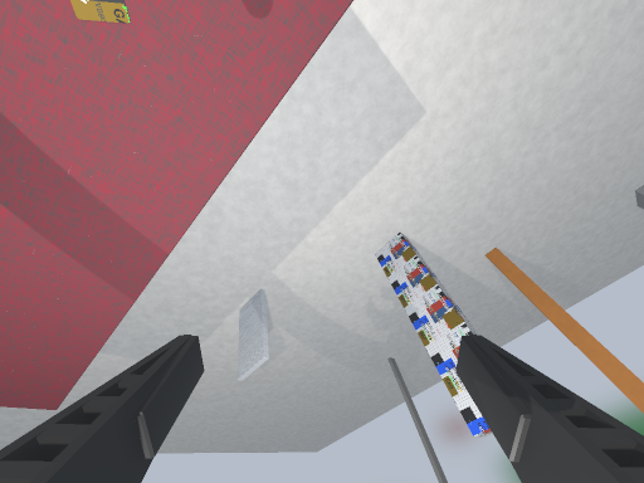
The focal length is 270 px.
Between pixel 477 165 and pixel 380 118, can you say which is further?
pixel 477 165

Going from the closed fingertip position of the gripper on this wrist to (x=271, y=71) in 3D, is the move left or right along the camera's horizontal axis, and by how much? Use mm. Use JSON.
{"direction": "left", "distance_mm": 73}

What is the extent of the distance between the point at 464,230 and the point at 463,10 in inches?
53.14

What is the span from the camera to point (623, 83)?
153.6 centimetres

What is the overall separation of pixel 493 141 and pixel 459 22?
2.276 feet

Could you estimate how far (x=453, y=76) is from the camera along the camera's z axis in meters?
1.314

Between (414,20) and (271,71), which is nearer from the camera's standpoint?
(271,71)

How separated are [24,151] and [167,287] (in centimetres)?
157.7

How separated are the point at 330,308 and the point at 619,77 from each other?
231.8 cm

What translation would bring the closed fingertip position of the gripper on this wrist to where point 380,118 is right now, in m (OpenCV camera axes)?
(0.295, -0.654, 1.293)

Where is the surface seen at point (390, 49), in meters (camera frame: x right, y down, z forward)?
(0.302, -0.844, 1.187)

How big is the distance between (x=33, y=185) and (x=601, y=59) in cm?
233.0

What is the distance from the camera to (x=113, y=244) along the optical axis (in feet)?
1.614

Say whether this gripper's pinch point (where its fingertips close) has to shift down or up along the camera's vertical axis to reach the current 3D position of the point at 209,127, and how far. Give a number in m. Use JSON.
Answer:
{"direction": "up", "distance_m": 0.202}

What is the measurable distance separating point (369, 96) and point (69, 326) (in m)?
1.368

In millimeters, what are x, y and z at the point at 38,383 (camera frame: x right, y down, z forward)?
(-726, 362, 691)

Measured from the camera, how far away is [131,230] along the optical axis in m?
0.482

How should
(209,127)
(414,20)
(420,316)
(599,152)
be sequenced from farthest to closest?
(599,152), (420,316), (414,20), (209,127)

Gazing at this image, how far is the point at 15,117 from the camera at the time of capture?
0.350m

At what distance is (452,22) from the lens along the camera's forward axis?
117.1 centimetres

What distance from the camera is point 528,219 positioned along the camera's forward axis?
211.0 centimetres

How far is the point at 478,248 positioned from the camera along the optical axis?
220.6 cm

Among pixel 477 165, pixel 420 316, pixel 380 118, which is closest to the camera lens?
pixel 380 118

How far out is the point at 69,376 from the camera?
70.1 cm

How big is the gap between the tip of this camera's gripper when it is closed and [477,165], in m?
1.938

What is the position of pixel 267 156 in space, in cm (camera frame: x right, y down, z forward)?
(-27.8, -43.1, 136.8)

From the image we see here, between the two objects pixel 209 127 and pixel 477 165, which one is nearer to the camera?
pixel 209 127
